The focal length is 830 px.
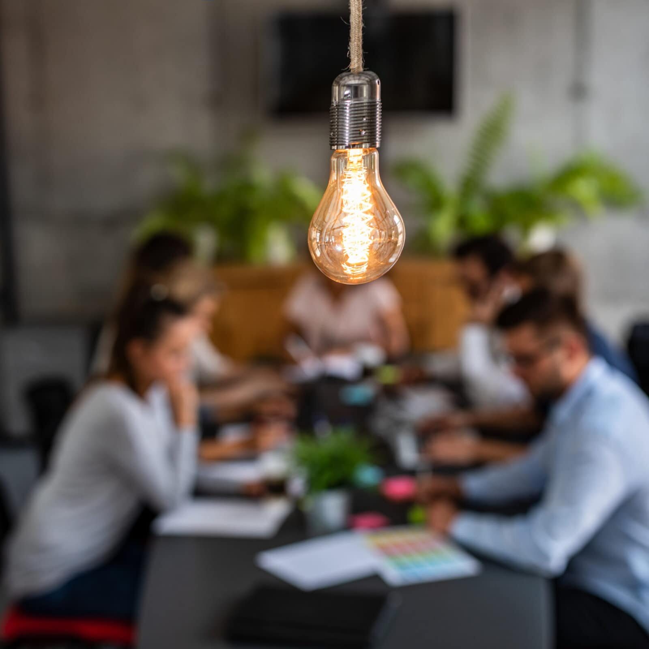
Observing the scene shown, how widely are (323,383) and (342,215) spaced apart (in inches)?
113

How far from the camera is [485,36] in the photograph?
6.29 meters

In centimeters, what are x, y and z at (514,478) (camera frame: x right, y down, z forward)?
(61, 50, 270)

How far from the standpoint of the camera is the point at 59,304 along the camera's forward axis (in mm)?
6668

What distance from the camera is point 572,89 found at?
632 centimetres

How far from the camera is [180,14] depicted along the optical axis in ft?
20.9

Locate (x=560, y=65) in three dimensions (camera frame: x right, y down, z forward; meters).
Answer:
(1.79, -1.96, 6.30)

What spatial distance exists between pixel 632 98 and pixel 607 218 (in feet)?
2.99

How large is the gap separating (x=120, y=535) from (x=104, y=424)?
41 cm

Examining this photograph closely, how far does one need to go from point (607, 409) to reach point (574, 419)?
11cm

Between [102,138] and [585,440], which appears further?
[102,138]

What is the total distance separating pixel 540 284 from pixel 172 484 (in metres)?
1.73

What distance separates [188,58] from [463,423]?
421cm

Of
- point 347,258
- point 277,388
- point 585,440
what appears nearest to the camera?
point 347,258

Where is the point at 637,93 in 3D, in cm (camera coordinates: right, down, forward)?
(236, -174, 627)

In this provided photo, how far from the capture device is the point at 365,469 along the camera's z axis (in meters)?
2.79

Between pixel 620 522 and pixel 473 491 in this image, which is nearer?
pixel 620 522

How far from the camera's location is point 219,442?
10.5ft

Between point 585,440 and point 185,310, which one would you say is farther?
point 185,310

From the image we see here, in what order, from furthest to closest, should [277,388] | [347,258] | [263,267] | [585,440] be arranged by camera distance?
[263,267], [277,388], [585,440], [347,258]

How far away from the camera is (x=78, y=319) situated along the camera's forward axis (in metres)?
6.51

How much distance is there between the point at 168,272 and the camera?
375 centimetres

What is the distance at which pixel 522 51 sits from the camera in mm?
6297
